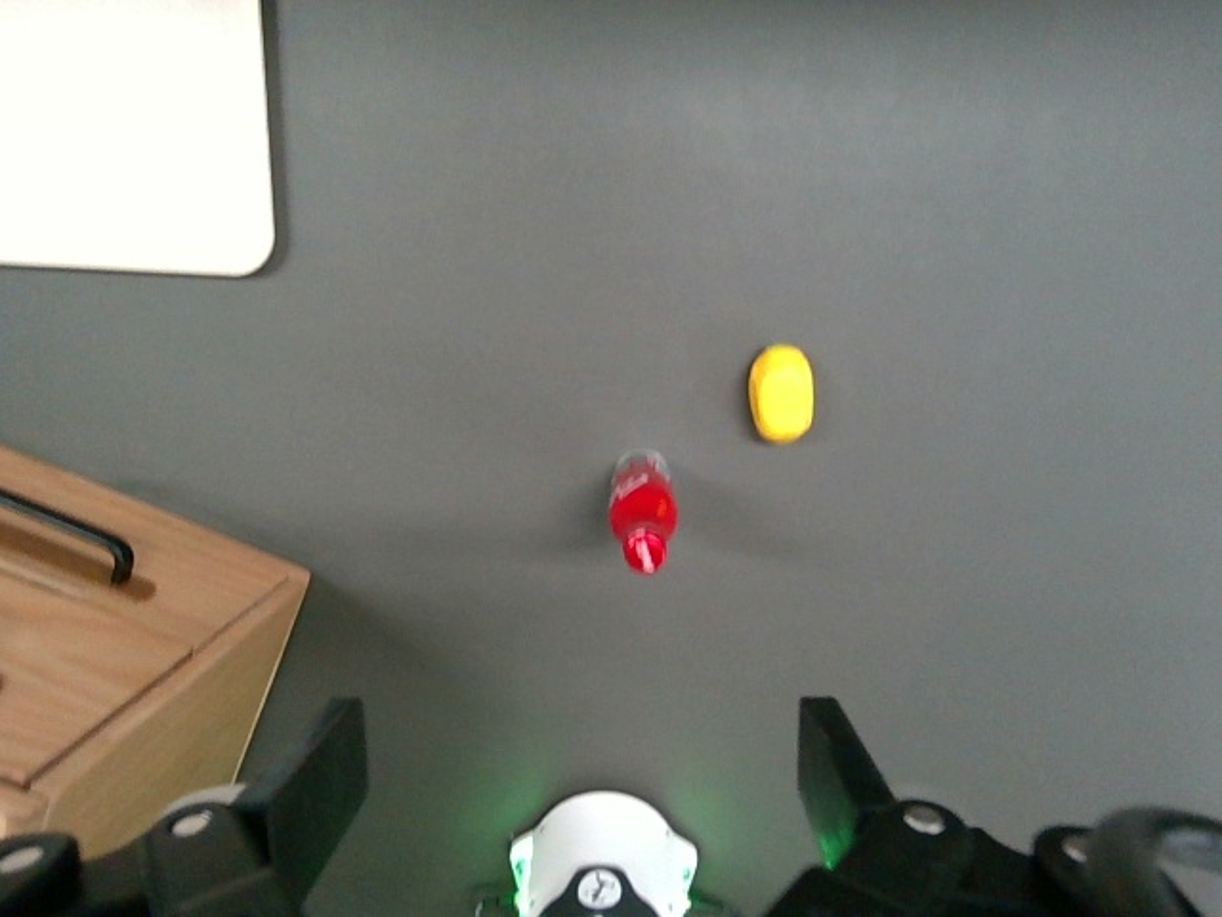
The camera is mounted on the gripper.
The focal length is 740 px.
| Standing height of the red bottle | 19.1 cm |
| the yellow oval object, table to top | 4.0 cm |
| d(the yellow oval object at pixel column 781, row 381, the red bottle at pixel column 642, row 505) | 16.8 cm |
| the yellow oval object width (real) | 5.3 cm |
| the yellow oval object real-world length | 8.1 cm |
